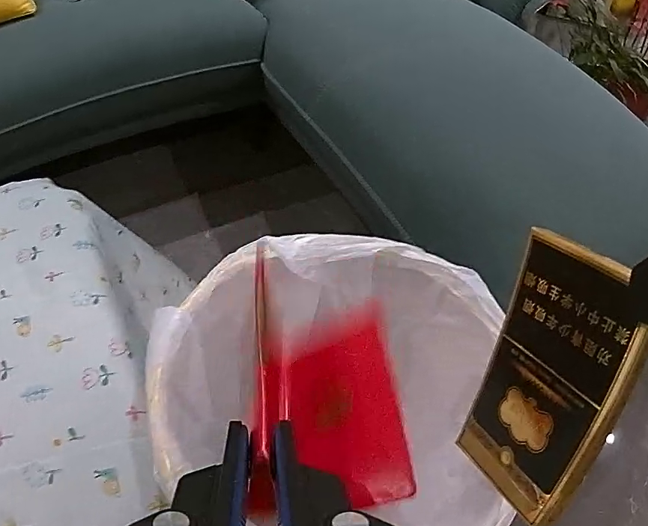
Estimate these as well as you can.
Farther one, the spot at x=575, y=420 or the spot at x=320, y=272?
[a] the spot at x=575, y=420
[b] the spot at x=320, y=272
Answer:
[b] the spot at x=320, y=272
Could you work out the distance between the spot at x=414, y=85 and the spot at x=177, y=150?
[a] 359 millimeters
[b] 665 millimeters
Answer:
[b] 665 millimeters
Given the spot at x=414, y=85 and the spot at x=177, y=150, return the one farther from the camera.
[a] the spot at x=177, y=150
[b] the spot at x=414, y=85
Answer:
[a] the spot at x=177, y=150
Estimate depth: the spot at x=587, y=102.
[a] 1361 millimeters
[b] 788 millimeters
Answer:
[b] 788 millimeters
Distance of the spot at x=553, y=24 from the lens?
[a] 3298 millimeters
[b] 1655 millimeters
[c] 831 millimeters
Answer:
[b] 1655 millimeters
